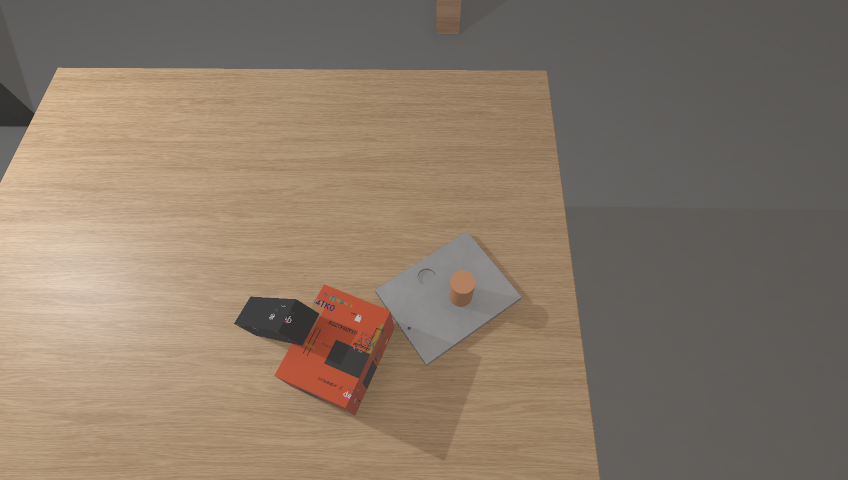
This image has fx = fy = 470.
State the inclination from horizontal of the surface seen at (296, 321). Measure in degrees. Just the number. 46
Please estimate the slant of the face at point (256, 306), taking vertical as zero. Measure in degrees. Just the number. 46
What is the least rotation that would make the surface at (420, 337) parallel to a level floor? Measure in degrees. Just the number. 0
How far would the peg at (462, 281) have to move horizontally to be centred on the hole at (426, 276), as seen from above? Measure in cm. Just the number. 6
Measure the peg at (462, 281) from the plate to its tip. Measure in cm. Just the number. 6
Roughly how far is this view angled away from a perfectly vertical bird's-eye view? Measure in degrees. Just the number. 27
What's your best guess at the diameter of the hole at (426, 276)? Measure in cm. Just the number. 3
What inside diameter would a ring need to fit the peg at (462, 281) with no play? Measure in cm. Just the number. 3
